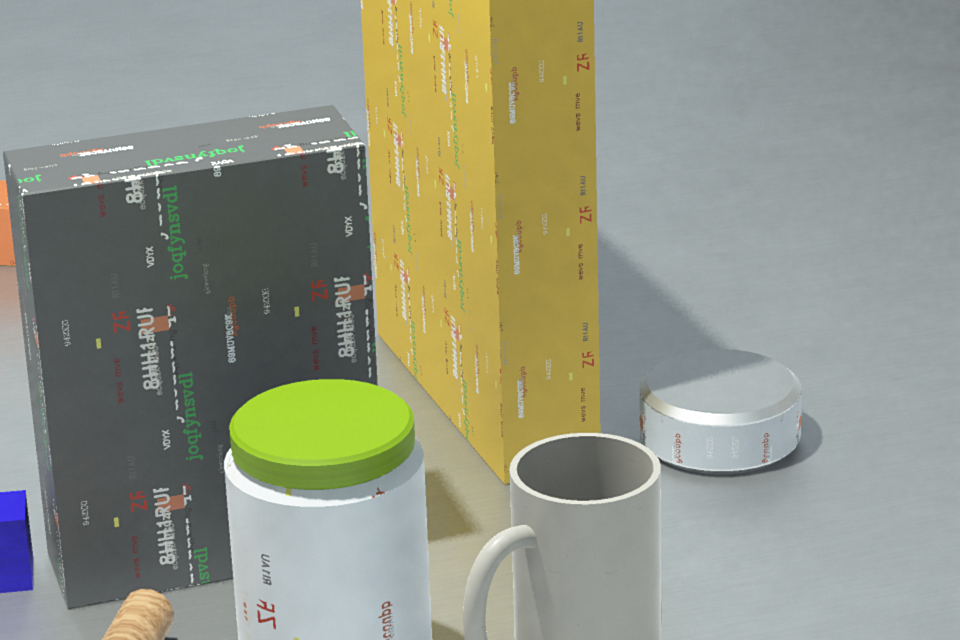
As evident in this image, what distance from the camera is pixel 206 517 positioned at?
1.345 metres

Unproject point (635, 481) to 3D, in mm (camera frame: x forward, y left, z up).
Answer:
(1241, -69, -72)

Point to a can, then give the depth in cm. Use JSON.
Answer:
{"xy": [720, 411], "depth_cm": 143.2}

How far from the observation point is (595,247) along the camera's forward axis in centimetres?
140.4

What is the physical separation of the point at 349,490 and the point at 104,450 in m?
0.162

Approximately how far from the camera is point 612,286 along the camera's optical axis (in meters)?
1.661

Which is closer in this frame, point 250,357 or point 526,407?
point 250,357

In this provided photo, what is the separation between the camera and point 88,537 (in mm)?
1330

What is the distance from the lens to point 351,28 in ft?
6.886

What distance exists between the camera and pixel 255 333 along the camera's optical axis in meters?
1.313

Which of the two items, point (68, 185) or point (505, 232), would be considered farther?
point (505, 232)

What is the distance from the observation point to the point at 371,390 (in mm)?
1258

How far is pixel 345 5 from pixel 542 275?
79.2 cm

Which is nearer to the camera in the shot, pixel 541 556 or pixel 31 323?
pixel 541 556

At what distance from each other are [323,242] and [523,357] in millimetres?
155

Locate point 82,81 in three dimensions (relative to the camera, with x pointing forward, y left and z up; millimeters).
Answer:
(2012, 287, 172)

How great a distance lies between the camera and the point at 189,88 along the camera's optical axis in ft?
6.535

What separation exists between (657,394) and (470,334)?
0.336 ft
